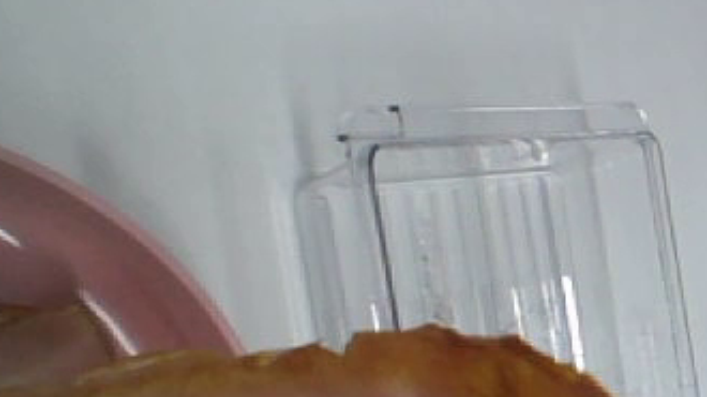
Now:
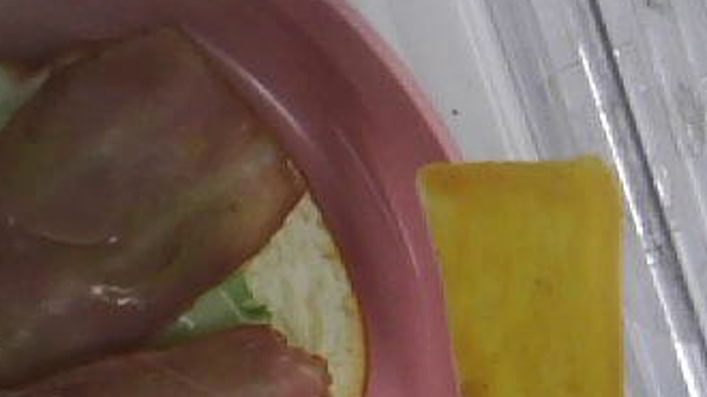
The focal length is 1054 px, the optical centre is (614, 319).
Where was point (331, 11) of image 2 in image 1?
[198, 306]
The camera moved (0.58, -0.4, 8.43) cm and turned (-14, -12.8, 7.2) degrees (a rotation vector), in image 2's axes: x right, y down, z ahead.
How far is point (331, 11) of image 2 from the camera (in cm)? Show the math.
Match in image 1: (198, 306)
Lens distortion: small
With the camera's turn undone = (198, 306) rotated by (14, 12.8, -7.2) degrees = (431, 88)
Disparity in x = 431 - 331 = 100 px
Pixels from centre = 431 - 614 = -183 px
Depth = (focal length × move right - pixels from centre × move ahead) / disparity = (1054 × 0.58 - (-183) × 8.43) / 100 = (611.32 - (-1542.69)) / 100 = 2154.01 / 100 = 21.5 cm
